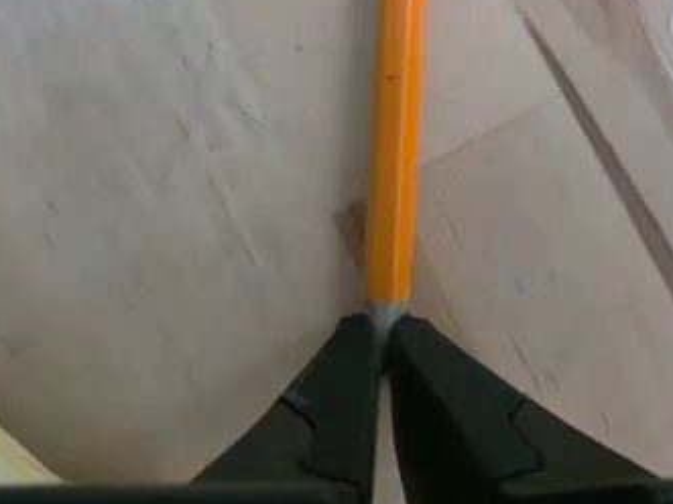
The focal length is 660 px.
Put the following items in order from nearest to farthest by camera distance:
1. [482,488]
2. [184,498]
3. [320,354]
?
[184,498]
[482,488]
[320,354]

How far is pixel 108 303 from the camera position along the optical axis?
0.105 meters

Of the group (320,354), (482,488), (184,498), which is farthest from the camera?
(320,354)

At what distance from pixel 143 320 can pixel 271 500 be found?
75 mm

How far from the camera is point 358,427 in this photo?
6.9 centimetres

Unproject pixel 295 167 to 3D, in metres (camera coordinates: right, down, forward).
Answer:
(-0.006, -0.013, 0.105)

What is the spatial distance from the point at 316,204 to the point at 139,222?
0.028 m

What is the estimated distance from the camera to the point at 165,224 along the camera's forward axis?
105 mm

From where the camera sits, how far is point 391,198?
101 mm

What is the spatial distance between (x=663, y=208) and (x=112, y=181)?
88mm

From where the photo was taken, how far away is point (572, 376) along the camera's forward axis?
106mm

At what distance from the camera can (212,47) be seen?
0.106 meters

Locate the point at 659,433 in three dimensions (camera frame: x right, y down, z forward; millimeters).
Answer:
(52, 29, 106)

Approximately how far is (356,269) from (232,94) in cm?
3.4

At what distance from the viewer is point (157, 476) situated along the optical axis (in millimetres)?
105

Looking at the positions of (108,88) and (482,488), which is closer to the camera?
(482,488)

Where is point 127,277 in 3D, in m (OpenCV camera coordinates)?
(-0.033, 0.004, 0.105)

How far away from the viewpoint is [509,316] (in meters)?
0.106

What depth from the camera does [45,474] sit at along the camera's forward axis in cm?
10.3

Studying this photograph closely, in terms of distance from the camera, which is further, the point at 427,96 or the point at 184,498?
the point at 427,96

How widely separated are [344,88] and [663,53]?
5.2 cm

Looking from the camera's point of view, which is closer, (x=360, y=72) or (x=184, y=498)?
(x=184, y=498)

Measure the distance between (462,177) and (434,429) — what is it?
43 millimetres
